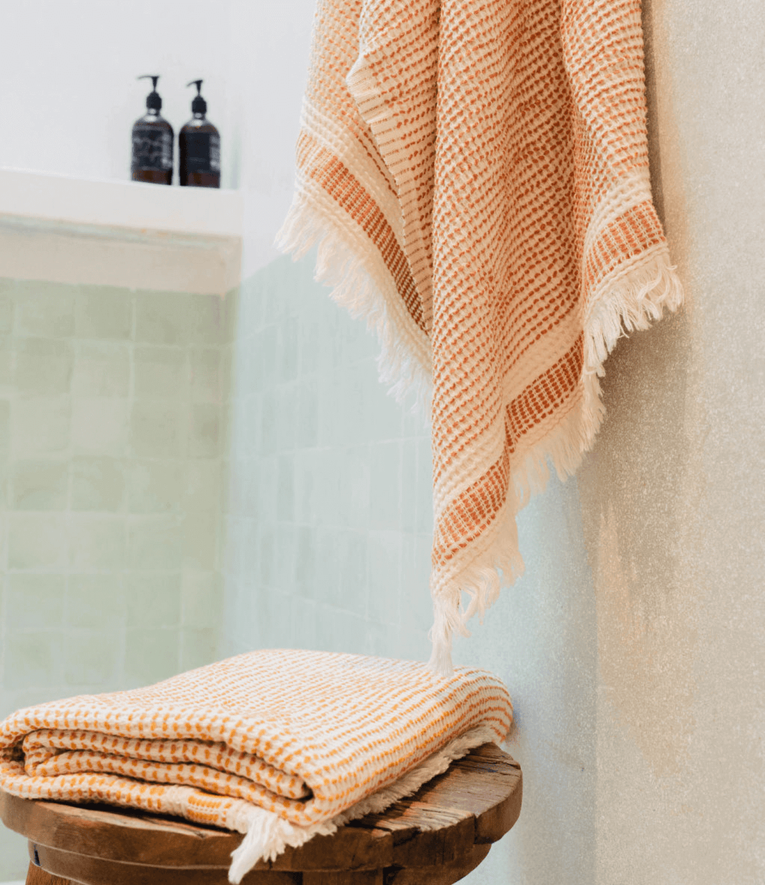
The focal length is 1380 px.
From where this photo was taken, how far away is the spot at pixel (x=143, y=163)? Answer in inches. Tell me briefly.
From the viewpoint of this photo, the spot at pixel (x=143, y=163) is 98.0 in away.
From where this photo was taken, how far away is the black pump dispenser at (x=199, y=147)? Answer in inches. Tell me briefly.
From the viewpoint of this photo, the black pump dispenser at (x=199, y=147) is 99.0 in away.
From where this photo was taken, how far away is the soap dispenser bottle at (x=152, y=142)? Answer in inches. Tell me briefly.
From the viewpoint of this photo, the soap dispenser bottle at (x=152, y=142) is 98.0 in away.
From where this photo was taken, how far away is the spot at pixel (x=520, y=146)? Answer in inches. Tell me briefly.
From the viewpoint of this photo, the spot at pixel (x=520, y=146) is 58.4 in away.
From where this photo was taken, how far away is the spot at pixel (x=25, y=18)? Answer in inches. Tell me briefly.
From the viewpoint of this photo, the spot at pixel (x=25, y=18) is 98.9 in away.
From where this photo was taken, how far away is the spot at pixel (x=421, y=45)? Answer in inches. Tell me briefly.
From the viewpoint of this photo, the spot at pixel (x=421, y=45) is 56.9 in away.
